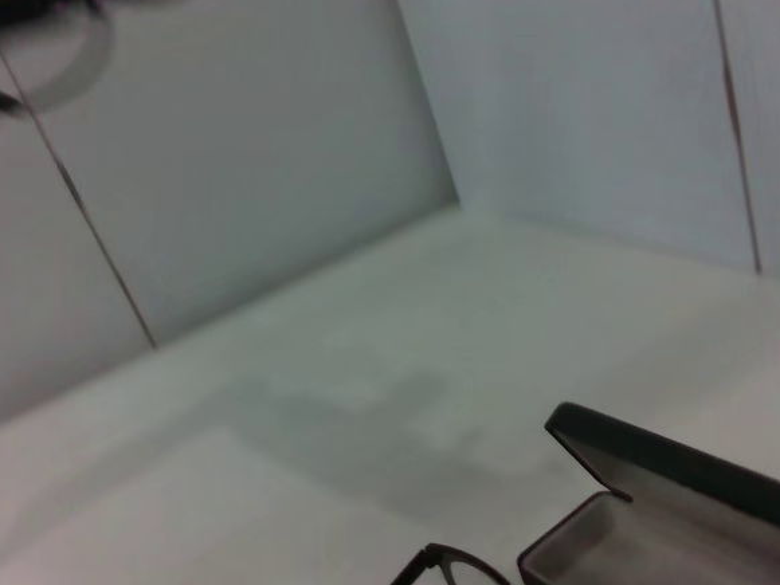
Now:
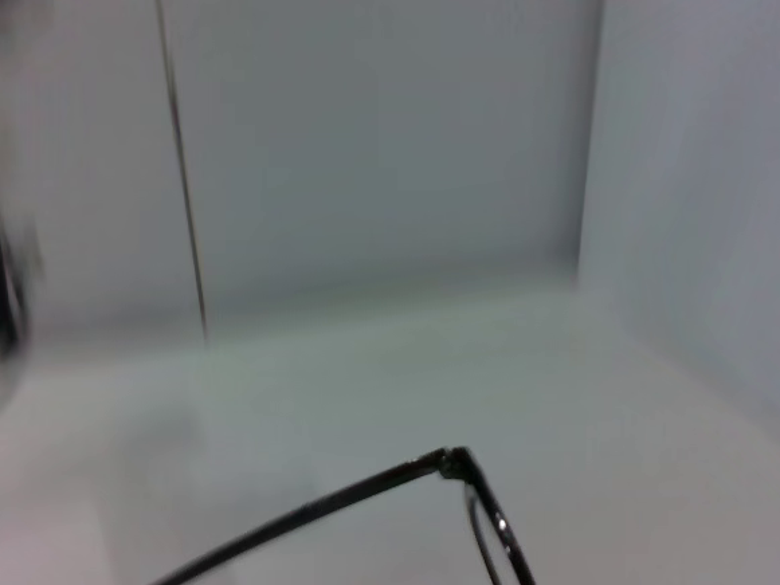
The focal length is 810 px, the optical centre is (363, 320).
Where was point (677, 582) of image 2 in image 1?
[590, 365]
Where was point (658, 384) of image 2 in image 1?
[551, 233]
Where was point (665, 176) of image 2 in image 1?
[495, 55]
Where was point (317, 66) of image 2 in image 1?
[171, 60]
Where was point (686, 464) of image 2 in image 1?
[584, 282]
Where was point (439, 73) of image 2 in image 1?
[280, 33]
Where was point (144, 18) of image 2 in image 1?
[5, 64]
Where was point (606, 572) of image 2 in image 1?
[532, 378]
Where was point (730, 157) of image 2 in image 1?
[535, 16]
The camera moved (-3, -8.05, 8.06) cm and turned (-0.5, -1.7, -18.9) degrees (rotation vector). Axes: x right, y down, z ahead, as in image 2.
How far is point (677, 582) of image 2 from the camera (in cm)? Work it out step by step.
Same point in image 1: (590, 365)
Lens distortion: small
Corrected for the turn = (590, 365) rotated by (0.5, 1.7, 18.9) degrees = (590, 434)
Shift in y = 434 − 582 = -148 px
Pixels from centre = 434 − 320 = 114 px
Depth = (focal length × move down − pixels from centre × move ahead) / shift = (810 × (-8.05) − 114 × 8.06) / (-148) = (-6520.5 − 918.84) / (-148) = -7439.34 / (-148) = 50.3 cm
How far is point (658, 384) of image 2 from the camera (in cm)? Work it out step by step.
Same point in image 1: (551, 233)
Lens distortion: small
Corrected for the turn = (551, 233) rotated by (0.5, 1.7, 18.9) degrees = (596, 295)
Shift in y = 295 − 384 = -89 px
Pixels from centre = 295 − 320 = -25 px
Depth = (focal length × move down − pixels from centre × move ahead) / shift = (810 × (-8.05) − (-25) × 8.06) / (-89) = (-6520.5 − (-201.5)) / (-89) = -6319 / (-89) = 71.0 cm
